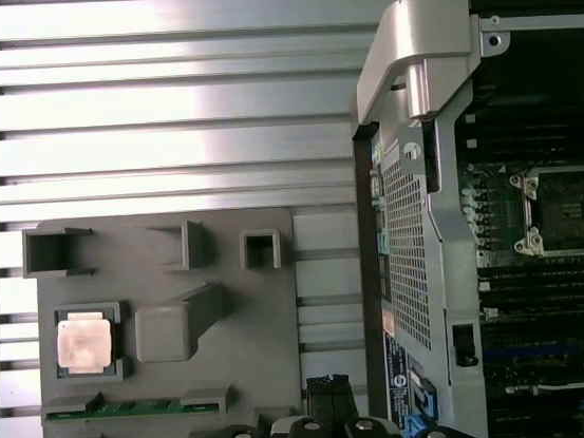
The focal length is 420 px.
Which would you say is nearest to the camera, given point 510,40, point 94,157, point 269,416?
point 510,40

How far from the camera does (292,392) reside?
1.153 ft

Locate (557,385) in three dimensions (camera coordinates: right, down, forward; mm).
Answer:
(176, 111, 267)

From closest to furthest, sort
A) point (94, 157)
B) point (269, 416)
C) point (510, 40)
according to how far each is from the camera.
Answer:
point (510, 40), point (269, 416), point (94, 157)

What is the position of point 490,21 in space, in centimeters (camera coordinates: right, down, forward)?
(9.6, -9.5, 20.1)

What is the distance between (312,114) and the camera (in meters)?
0.371

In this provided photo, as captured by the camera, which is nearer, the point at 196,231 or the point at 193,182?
the point at 196,231

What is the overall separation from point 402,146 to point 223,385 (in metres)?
0.253

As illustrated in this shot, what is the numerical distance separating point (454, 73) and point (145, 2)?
0.300m

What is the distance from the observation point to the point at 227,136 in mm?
371

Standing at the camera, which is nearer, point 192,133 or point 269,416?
point 269,416

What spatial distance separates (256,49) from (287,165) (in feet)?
0.353

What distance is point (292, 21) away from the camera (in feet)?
1.236

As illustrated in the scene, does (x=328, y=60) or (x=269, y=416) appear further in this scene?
(x=328, y=60)

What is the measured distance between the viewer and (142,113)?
0.373 m

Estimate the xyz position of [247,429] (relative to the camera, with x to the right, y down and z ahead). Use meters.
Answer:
(-0.011, 0.054, 0.106)

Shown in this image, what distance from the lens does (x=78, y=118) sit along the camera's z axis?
37.3 cm

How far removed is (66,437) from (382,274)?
0.976 feet

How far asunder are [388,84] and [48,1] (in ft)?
1.079

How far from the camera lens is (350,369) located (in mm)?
357

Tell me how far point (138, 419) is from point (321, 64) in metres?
0.344

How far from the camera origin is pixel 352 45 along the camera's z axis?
1.230 ft

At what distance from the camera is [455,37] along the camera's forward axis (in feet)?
0.654
